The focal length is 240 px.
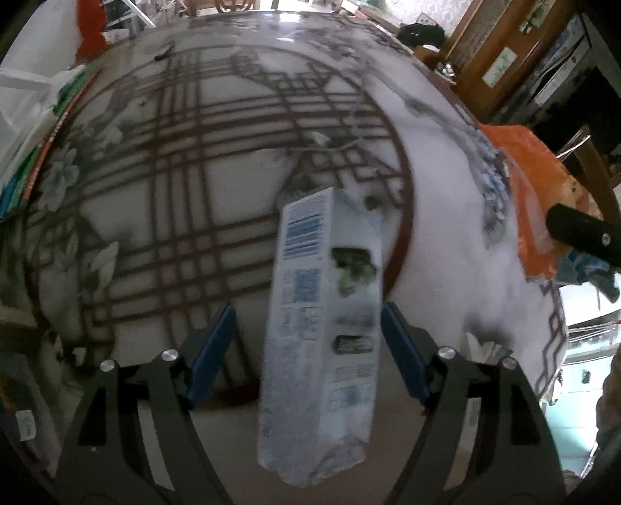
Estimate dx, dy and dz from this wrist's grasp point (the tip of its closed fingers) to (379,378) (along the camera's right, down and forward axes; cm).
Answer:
(4.8, 5.5, 0.6)

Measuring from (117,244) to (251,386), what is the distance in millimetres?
135

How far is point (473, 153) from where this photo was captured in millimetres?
254

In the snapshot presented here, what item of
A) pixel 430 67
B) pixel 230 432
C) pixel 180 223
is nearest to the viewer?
pixel 230 432

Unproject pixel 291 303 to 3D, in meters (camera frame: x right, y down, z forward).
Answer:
(-0.007, 0.026, 0.101)

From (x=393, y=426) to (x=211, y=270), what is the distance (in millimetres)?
167

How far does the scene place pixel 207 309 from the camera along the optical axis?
134 mm

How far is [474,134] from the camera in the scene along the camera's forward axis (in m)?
0.279

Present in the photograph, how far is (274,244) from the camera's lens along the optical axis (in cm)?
15.7

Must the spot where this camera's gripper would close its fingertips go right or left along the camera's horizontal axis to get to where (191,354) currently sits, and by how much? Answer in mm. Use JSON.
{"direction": "left", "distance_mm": 43}

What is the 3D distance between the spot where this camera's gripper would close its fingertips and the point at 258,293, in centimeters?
3.4

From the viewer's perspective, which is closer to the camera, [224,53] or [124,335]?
[124,335]

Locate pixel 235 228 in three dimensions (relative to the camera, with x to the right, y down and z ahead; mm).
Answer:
(-50, -11, 155)

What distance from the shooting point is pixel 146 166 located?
0.158 meters

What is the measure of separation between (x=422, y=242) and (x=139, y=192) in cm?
23.0

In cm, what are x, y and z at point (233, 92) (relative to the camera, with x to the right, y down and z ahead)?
(-7.9, -15.8, 20.4)

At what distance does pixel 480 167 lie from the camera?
9.66 inches

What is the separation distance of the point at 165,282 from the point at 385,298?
0.149 metres

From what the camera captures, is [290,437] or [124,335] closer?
[290,437]

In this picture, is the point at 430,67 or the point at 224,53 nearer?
the point at 224,53

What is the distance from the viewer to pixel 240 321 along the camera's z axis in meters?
0.136

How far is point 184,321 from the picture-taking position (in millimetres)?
128

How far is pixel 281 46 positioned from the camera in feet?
0.862

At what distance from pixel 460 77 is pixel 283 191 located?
2545mm

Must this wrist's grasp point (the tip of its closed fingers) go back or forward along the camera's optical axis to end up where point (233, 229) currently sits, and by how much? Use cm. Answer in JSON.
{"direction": "forward", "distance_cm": 2.4}

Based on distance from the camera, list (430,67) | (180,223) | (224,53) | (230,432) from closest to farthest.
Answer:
1. (230,432)
2. (180,223)
3. (224,53)
4. (430,67)
